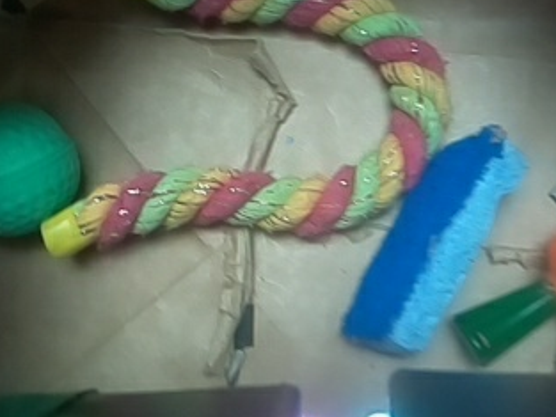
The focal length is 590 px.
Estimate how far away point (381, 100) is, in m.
0.20
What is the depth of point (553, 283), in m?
0.18
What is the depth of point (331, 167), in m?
0.20
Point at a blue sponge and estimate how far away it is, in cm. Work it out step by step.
Pixel: (420, 267)
Edge pixels: (374, 348), (498, 128)
Apparent span = sqrt((498 - 374)^2 + (348 - 128)^2) = 253 px
Physical span: about 7.4 cm
Depth = focal length * physical span / apparent span = 590 * 7.4 / 253 = 17.3 cm
